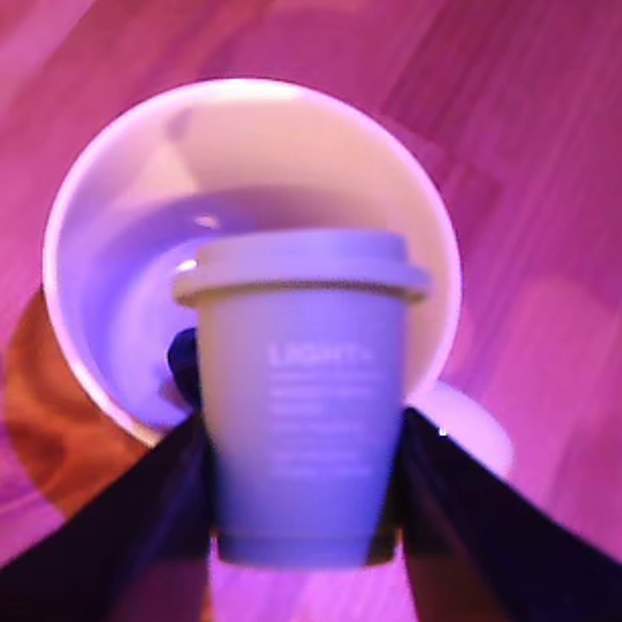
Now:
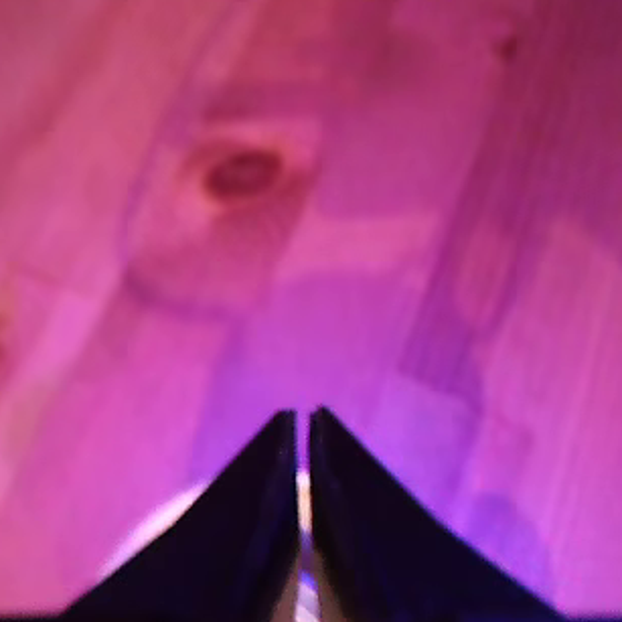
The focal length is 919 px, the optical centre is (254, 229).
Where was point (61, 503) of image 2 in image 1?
[30, 169]
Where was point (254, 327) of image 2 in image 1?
[245, 45]
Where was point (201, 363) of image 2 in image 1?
[188, 69]
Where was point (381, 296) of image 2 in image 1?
[375, 41]
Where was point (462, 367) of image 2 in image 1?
[444, 117]
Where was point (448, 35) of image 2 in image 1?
out of view
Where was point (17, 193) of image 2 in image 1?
out of view
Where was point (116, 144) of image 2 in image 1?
out of view
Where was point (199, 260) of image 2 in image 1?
out of view
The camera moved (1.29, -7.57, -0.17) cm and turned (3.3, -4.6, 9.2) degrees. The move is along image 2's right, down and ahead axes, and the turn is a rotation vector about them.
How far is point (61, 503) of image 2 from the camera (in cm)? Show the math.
Same point in image 1: (30, 169)
Lens distortion: small
Without the rotation = (30, 169) rotated by (-3.3, 4.6, -9.2) degrees = (104, 252)
Shift in y = 252 - 503 = -251 px
Pixels from centre = 252 - 229 = 23 px
Depth = (focal length · move down - pixels from centre · move ahead) / shift = (919 · (-7.57) - 23 · (-0.17)) / (-251) = (-6956.83 - (-3.91)) / (-251) = -6952.92 / (-251) = 27.7 cm
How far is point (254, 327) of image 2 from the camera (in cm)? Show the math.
Same point in image 1: (245, 45)
Lens distortion: small
Without the rotation = (245, 45) rotated by (-3.3, 4.6, -9.2) degrees = (293, 97)
Shift in y = 97 - 327 = -230 px
Pixels from centre = 97 - 229 = -132 px
Depth = (focal length · move down - pixels from centre · move ahead) / shift = (919 · (-7.57) - (-132) · (-0.17)) / (-230) = (-6956.83 - 22.44) / (-230) = -6979.27 / (-230) = 30.3 cm
